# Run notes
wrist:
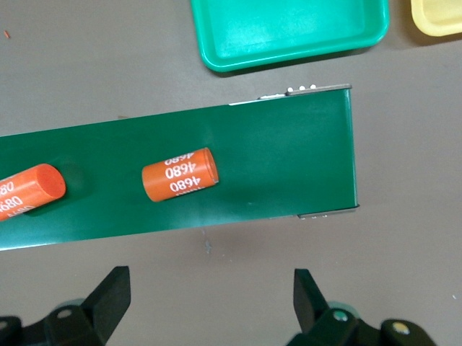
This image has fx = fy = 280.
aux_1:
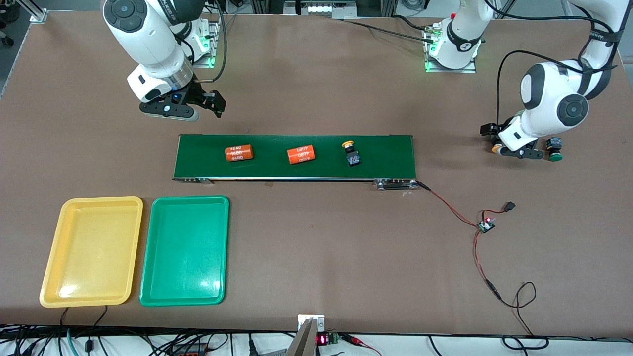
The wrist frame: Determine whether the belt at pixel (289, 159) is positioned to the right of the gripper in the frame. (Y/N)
Y
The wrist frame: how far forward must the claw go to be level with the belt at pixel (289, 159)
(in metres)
0.189m
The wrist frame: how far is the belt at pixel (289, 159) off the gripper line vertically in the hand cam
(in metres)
up by 0.056m
